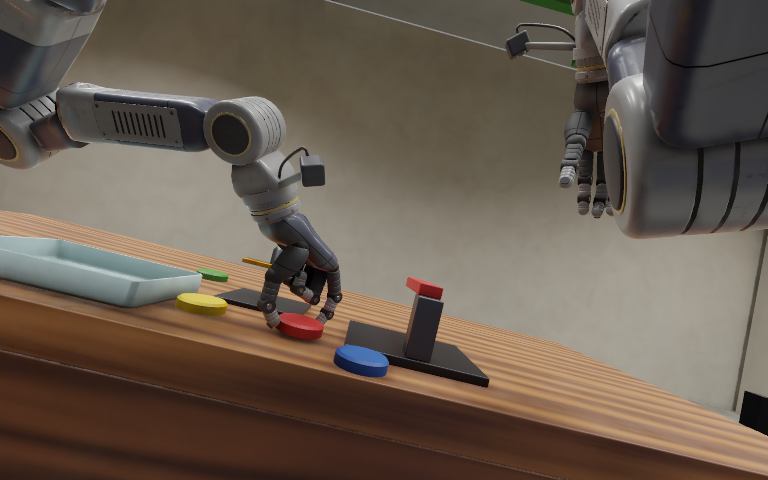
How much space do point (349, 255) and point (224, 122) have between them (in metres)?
4.699

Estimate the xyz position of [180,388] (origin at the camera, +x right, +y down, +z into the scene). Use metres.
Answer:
(-0.194, 0.141, 0.336)

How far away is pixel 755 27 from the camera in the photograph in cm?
11.8

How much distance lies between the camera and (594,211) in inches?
18.97

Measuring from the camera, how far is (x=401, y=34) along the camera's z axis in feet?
17.156

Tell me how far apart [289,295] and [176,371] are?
16.00 inches

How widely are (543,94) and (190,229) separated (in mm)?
5497

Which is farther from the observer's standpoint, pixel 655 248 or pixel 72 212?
pixel 655 248

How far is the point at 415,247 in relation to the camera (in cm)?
508.5

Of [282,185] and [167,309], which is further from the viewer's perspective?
[167,309]

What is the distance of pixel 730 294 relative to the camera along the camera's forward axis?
5304 mm

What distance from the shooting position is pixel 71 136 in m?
0.398

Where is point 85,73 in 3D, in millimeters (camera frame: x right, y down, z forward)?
(-4187, -2336, 4957)

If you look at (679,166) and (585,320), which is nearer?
(679,166)

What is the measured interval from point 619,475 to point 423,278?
15.540ft

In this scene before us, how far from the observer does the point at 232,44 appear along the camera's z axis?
5087 millimetres

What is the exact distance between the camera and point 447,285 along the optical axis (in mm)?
5083

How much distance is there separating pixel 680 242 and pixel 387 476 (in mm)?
6663

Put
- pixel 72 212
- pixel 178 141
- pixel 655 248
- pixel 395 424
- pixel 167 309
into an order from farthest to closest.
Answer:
1. pixel 655 248
2. pixel 72 212
3. pixel 167 309
4. pixel 178 141
5. pixel 395 424

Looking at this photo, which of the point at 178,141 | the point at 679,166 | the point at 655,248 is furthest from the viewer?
the point at 655,248

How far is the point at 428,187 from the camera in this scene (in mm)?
5138

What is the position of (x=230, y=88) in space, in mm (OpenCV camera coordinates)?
(-2196, -2167, 5055)

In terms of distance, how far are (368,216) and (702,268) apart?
16.613 feet
